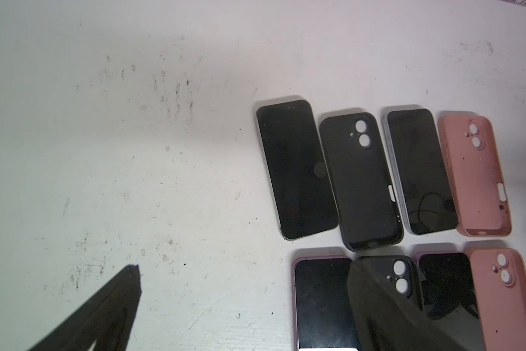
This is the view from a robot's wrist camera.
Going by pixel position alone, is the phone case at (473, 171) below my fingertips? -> No.
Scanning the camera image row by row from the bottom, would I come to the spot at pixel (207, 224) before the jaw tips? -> No.
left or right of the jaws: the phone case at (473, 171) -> Right.
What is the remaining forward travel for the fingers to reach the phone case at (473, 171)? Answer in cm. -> About 20.0 centimetres.
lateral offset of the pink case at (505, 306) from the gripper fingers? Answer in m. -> Right by 0.312 metres.
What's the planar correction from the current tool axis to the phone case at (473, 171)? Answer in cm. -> Right by 31.0 centimetres, down by 7.8 centimetres.
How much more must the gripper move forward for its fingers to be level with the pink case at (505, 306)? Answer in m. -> About 0.100 metres.
